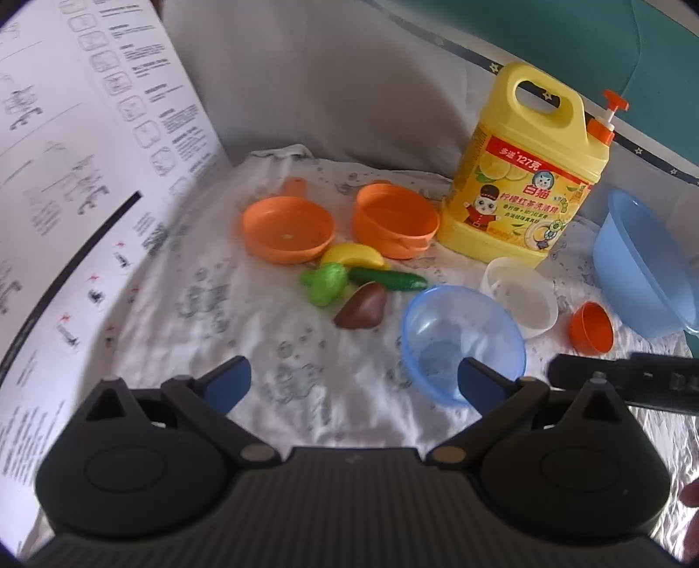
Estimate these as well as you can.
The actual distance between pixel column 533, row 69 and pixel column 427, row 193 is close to 22.1 cm.
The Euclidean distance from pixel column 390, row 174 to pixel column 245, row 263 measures 25.5 cm.
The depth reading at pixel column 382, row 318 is 28.7 cm.
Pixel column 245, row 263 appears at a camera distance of 29.6 cm.
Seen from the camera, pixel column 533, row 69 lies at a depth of 22.4 cm.
